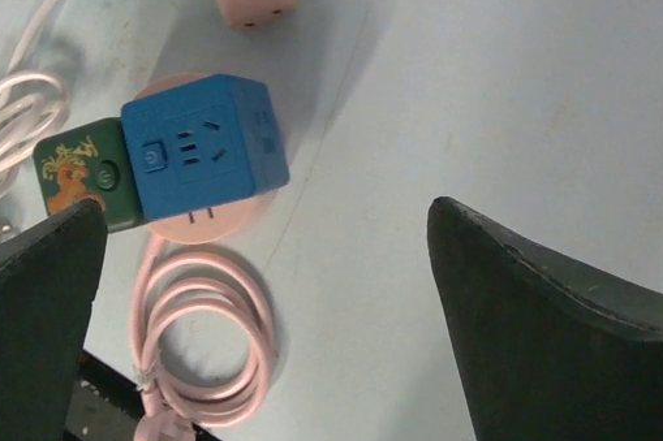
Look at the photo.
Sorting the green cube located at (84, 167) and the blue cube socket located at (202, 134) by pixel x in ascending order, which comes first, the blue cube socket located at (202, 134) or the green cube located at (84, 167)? The green cube.
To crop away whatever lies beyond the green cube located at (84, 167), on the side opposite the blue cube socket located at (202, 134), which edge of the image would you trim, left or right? Left.
